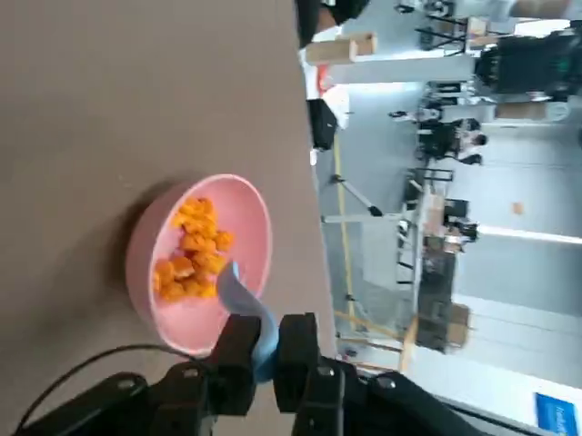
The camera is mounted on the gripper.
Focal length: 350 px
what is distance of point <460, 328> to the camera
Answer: about 275cm
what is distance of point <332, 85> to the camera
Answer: about 216cm
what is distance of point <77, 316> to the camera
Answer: about 23cm
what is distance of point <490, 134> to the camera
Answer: about 598cm
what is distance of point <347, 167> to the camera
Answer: about 311cm
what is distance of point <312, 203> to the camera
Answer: about 56cm
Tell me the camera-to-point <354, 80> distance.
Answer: about 205cm
